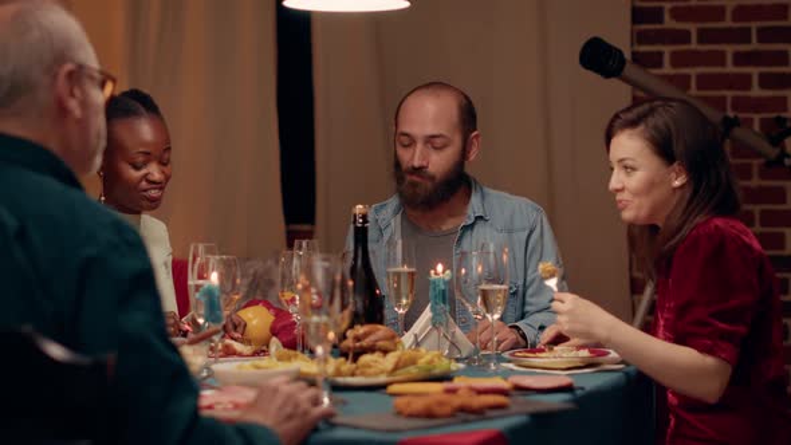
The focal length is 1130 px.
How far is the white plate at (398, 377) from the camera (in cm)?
195.8
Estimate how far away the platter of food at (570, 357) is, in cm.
230.7
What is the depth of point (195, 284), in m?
2.293
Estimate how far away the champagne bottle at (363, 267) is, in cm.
256.8
